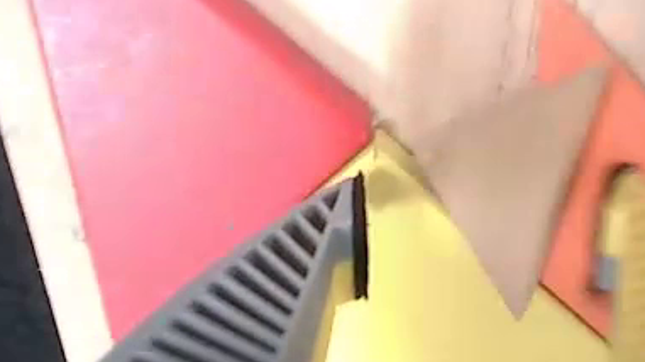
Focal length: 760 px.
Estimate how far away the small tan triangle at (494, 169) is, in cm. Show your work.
Physical span ~ 2.9 cm
Edge pixels: (418, 144), (564, 193)
Apparent span = sqrt((564 - 418)**2 + (193 - 144)**2) = 154 px
Depth = focal length * physical span / apparent span = 760 * 2.9 / 154 = 14.3 cm
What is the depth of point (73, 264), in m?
0.149
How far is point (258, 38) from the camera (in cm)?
13.2
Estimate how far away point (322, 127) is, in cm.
13.7
